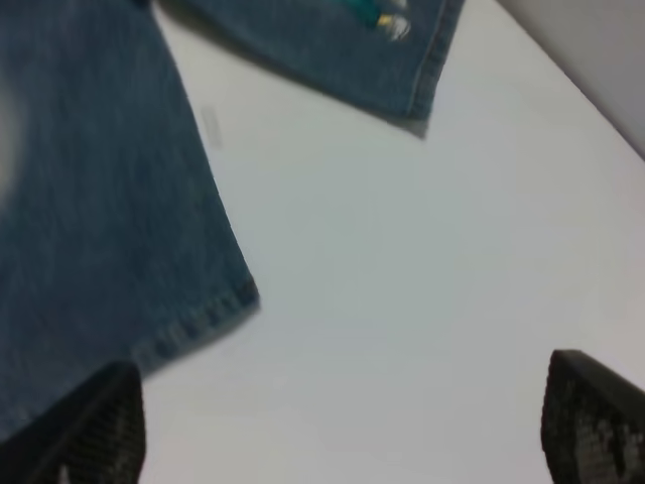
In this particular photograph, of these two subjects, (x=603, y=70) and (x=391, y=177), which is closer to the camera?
(x=391, y=177)

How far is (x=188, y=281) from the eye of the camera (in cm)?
38.3

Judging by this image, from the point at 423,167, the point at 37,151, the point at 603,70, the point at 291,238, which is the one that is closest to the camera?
the point at 37,151

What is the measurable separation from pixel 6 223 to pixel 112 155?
2.82 inches

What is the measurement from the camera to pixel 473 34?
55.9cm

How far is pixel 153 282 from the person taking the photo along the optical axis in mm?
373

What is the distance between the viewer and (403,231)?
473 millimetres

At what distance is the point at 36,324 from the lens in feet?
1.12

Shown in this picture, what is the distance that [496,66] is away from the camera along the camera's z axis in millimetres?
563

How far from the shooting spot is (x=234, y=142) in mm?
423

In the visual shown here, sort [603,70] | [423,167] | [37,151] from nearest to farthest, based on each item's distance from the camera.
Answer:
[37,151] → [423,167] → [603,70]

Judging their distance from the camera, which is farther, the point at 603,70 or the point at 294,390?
the point at 603,70

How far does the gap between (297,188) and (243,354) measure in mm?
124

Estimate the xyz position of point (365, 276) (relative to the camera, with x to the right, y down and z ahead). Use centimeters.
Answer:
(3.0, 2.4, 44.8)

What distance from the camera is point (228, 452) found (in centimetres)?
37.6

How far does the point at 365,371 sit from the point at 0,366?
22.7 cm

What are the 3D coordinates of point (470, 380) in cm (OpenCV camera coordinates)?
(11.1, 10.5, 47.2)

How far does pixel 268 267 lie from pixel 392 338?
0.11 m

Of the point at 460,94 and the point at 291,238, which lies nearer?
the point at 291,238

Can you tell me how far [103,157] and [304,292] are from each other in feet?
0.51

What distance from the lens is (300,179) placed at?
1.446 feet

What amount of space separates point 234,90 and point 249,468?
0.25 meters

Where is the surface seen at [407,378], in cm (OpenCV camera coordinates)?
(6.0, 9.8, 44.6)
